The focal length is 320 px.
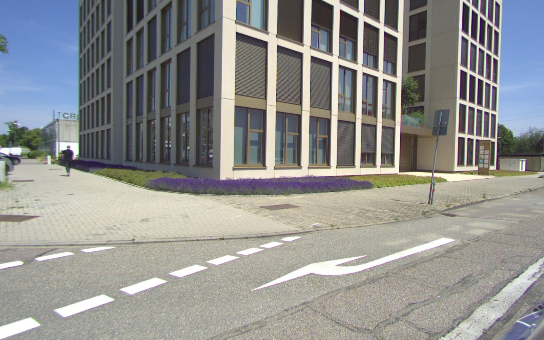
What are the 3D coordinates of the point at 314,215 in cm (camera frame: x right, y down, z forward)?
(121, 124, 906)

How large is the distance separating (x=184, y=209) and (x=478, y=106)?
39655 millimetres

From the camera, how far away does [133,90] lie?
2564 cm

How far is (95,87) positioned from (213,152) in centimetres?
2916

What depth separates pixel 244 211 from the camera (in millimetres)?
9223

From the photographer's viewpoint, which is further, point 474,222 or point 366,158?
point 366,158

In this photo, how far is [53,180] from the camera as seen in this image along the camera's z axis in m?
16.6

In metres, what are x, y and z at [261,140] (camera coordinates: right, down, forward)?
(-0.60, -1.59, 17.50)

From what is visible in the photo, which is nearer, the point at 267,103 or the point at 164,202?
the point at 164,202

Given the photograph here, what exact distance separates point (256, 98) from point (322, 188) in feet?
19.7

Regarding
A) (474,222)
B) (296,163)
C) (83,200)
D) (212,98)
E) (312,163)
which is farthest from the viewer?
(312,163)

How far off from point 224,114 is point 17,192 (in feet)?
28.5

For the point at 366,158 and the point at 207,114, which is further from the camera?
the point at 366,158

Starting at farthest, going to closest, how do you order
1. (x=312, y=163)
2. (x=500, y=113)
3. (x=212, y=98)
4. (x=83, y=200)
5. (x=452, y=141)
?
(x=500, y=113)
(x=452, y=141)
(x=312, y=163)
(x=212, y=98)
(x=83, y=200)

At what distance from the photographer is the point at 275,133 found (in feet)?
59.7

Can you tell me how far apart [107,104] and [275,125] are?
23.6m

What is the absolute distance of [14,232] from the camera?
21.3 feet

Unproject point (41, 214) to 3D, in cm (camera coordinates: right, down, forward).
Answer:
(-588, 108, 810)

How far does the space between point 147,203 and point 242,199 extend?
3.09 meters

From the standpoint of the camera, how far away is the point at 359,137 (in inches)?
884

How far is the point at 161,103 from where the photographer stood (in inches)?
850

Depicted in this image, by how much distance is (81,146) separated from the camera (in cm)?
4367

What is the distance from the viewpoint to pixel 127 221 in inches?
301
